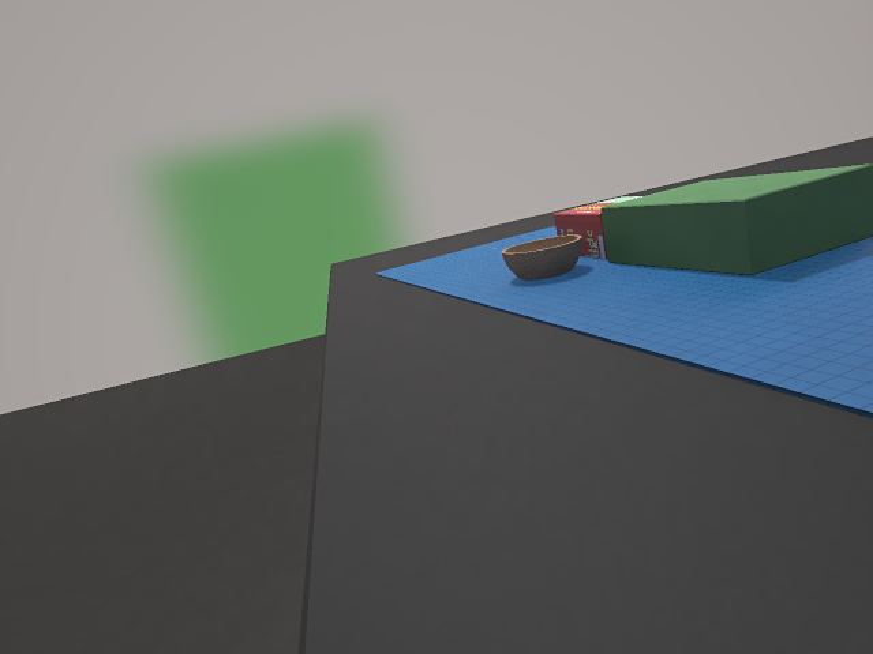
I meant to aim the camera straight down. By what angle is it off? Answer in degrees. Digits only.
76
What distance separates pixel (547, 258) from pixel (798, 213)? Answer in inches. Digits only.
5
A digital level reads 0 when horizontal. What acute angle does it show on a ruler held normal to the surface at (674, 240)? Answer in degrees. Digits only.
0
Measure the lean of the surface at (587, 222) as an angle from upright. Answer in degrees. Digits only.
0
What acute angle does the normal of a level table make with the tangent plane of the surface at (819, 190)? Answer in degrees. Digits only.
0
